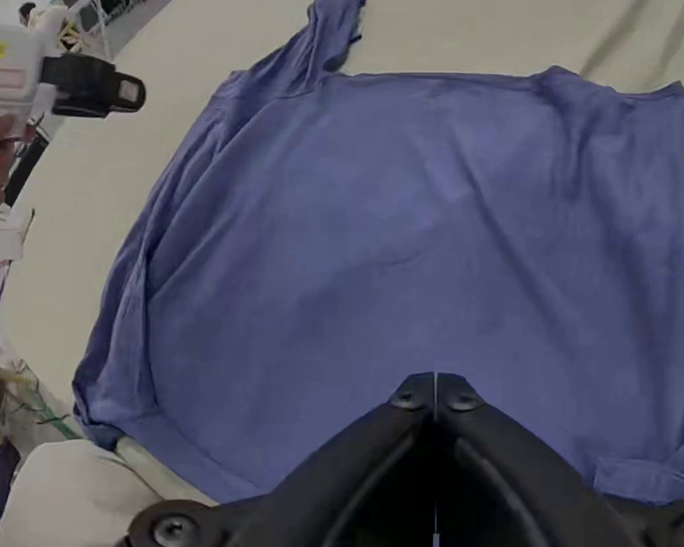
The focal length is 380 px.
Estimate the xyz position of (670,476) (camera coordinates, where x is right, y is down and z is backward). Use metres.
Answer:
(0.142, 0.106, -0.115)

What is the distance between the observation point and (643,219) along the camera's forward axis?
174mm

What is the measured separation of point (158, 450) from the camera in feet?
0.869

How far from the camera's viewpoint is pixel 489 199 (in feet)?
0.758

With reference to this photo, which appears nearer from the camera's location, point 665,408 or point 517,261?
point 665,408

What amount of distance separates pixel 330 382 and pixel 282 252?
10.7 cm

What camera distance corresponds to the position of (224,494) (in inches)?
9.04

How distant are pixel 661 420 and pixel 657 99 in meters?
0.239

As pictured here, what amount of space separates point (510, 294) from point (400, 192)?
0.365 ft

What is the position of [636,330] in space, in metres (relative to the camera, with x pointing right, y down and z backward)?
(0.153, 0.037, -0.158)

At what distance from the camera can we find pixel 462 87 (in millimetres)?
288

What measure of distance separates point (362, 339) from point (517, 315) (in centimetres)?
9.4

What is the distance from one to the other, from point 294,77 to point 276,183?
15.2cm

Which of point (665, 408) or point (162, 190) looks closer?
point (665, 408)

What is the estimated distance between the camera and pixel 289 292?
10.67 inches

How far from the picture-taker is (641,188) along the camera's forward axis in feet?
0.592

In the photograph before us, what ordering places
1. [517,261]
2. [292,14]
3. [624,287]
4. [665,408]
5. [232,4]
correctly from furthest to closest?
[232,4], [292,14], [517,261], [624,287], [665,408]

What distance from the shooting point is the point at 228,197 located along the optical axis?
34.6 centimetres

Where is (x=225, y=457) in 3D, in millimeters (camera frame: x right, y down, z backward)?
(-86, 129, -245)

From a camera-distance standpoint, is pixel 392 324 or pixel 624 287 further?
pixel 392 324

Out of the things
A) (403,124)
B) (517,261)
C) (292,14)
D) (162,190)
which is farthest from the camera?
(292,14)

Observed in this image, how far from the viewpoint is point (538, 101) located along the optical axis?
9.62 inches

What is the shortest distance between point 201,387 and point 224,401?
0.026m
